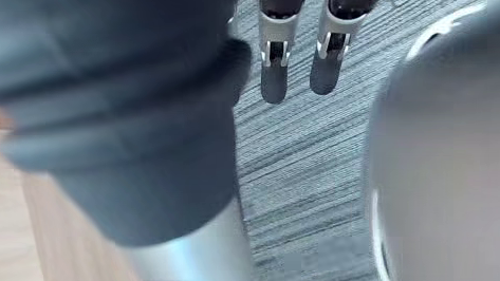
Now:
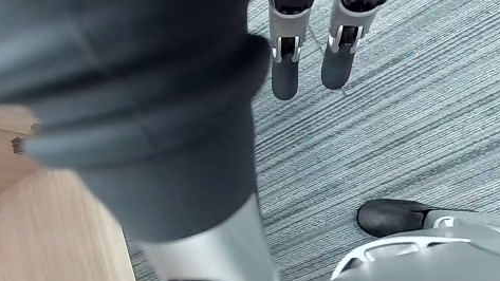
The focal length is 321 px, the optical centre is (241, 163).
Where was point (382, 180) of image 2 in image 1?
hidden
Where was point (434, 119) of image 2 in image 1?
hidden
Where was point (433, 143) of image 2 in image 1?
hidden
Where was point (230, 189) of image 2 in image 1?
on the gripper
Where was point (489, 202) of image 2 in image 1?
out of view
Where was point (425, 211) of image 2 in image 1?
hidden
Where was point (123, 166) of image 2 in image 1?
on the gripper
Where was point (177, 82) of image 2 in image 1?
on the gripper
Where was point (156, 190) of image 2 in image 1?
on the gripper
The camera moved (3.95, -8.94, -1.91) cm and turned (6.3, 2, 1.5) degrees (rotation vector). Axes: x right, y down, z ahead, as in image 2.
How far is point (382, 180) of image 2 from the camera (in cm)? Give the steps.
Same point in image 1: hidden, so can't triangulate
Depth ≈ 57.4 cm
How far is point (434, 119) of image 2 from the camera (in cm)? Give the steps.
Same point in image 1: hidden, so can't triangulate
Depth ≈ 55.0 cm
